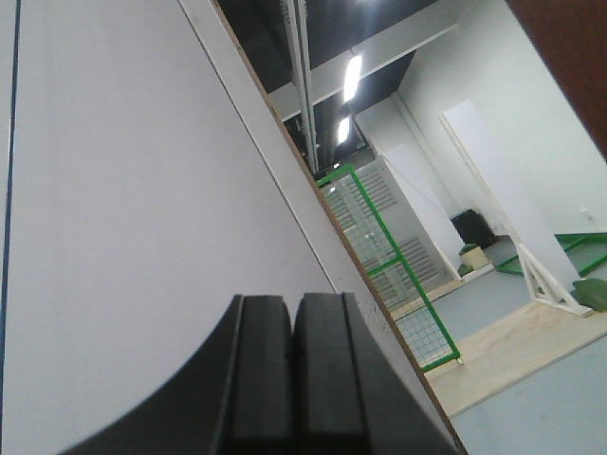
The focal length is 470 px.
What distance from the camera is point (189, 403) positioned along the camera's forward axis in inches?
2.86

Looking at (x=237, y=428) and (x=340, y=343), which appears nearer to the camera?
(x=237, y=428)

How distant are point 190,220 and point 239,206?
0.219ft

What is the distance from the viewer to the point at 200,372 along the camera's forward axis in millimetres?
81

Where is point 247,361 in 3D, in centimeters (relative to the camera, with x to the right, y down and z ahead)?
(-0.8, 2.8, 8.4)

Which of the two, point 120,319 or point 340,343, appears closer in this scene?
point 340,343

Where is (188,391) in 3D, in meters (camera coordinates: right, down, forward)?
(-0.017, 0.030, 0.076)

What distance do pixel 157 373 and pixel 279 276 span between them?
184mm

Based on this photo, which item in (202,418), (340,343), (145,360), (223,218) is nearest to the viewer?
(202,418)

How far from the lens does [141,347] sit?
1.548 ft

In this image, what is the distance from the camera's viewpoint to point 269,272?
0.591 metres

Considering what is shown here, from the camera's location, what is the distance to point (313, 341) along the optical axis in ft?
0.294

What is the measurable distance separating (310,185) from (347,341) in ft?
1.566

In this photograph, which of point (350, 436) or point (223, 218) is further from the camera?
point (223, 218)

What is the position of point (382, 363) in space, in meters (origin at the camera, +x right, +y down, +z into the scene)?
(0.016, 0.029, 0.087)

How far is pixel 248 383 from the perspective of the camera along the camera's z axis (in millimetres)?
79

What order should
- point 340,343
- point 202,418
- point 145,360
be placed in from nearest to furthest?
point 202,418 → point 340,343 → point 145,360

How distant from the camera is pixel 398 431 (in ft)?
0.223

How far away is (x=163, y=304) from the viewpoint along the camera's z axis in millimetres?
502

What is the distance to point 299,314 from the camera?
10.0 centimetres

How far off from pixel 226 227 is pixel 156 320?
5.33 inches
